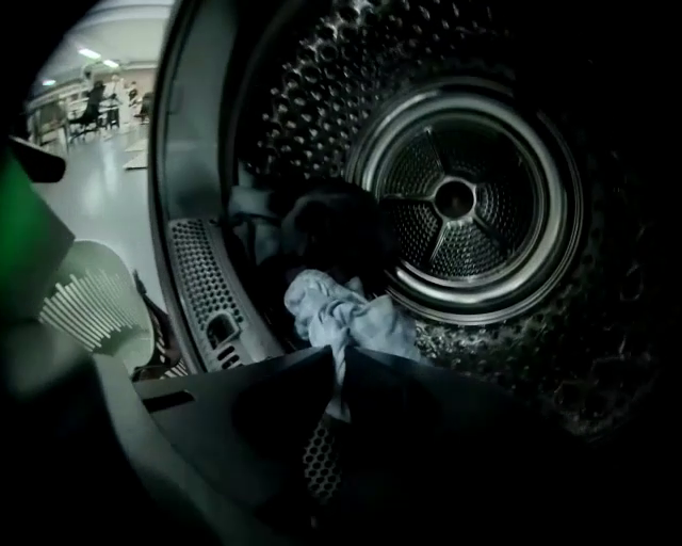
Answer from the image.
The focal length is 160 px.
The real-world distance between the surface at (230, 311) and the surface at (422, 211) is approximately 17.1 in.
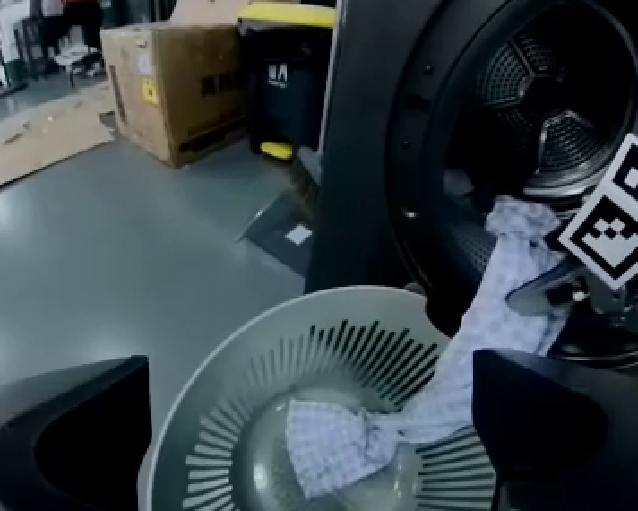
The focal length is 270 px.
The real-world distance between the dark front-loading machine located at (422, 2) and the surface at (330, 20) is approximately 23.4 in.
